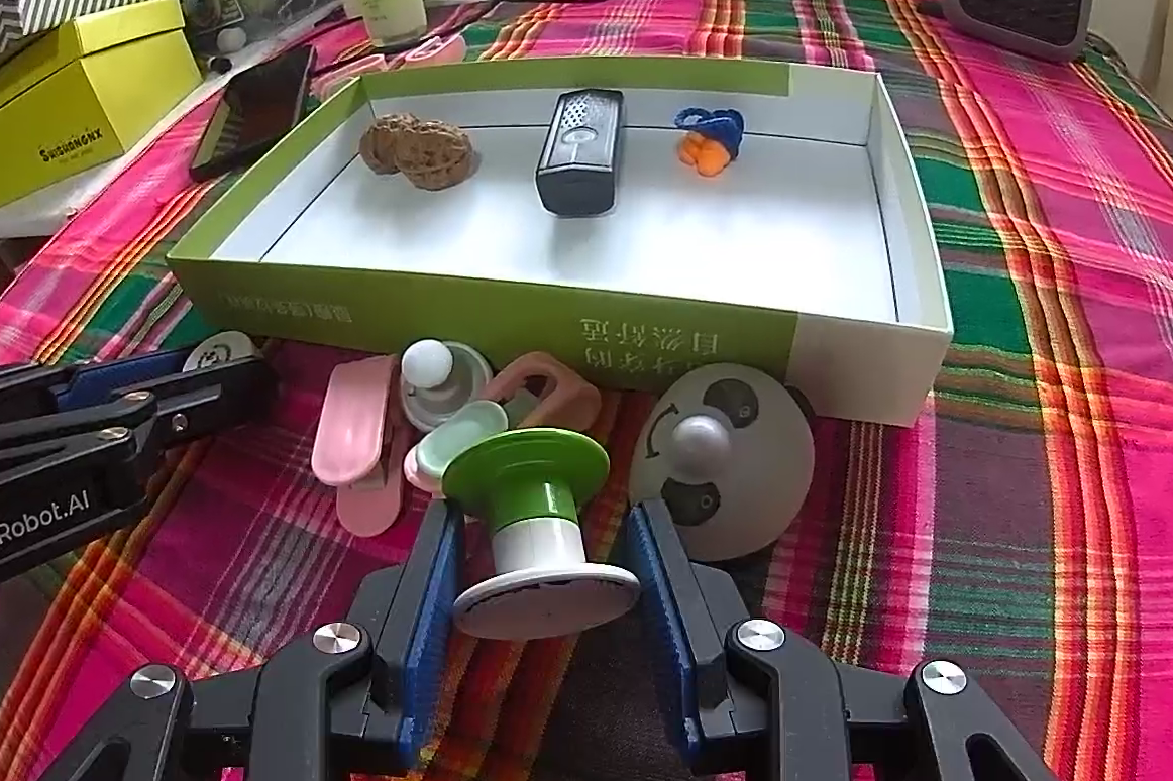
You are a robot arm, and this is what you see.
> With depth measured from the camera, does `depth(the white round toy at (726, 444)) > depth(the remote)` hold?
no
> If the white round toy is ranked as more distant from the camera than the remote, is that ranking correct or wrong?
wrong
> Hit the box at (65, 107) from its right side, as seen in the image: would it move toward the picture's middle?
no
